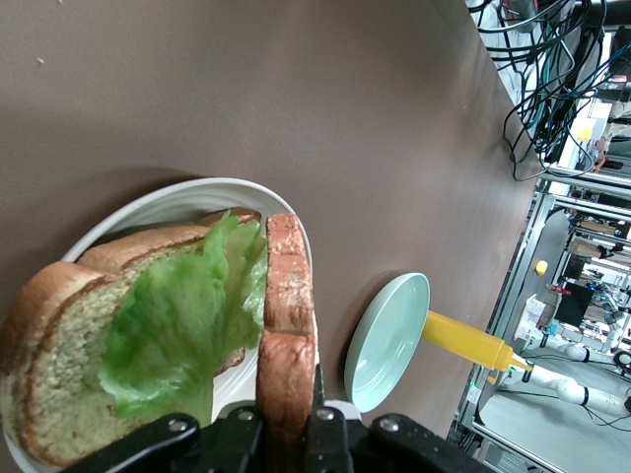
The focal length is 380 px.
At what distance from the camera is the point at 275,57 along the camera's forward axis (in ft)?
0.789

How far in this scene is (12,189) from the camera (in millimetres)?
156

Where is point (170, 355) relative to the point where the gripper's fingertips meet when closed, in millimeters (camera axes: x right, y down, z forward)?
(-60, -8, 16)

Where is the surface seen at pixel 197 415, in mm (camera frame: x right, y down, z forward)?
(-63, 90, 196)

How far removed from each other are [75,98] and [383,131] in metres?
0.269

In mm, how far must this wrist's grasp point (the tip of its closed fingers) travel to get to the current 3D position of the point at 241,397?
148

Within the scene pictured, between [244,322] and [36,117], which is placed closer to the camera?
[36,117]

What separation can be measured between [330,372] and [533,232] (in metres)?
1.596

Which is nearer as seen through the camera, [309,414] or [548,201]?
[309,414]

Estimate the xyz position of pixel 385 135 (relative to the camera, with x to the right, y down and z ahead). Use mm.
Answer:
(65, -103, 374)

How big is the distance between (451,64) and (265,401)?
44.6 centimetres

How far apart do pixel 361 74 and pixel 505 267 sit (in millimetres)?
1077

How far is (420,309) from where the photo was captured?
560 millimetres

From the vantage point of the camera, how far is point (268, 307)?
5.19 inches

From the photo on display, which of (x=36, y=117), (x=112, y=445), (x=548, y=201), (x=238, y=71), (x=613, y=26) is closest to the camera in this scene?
(x=112, y=445)

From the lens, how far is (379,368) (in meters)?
0.540

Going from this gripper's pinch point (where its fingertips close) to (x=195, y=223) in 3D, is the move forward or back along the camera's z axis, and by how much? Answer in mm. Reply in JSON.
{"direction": "forward", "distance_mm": 50}

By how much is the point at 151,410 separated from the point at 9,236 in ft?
0.322

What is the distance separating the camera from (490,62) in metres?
0.542

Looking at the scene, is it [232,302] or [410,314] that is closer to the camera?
[232,302]

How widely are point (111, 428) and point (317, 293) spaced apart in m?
0.211

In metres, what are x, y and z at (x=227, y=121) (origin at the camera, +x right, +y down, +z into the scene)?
(-0.055, -0.071, 0.227)

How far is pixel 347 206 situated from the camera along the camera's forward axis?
0.360 meters

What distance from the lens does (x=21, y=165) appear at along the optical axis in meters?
0.155

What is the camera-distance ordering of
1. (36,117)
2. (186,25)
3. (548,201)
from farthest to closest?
(548,201)
(186,25)
(36,117)

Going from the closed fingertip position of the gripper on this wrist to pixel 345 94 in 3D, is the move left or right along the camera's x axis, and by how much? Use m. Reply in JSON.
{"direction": "right", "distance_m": 0.032}

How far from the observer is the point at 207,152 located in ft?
0.732
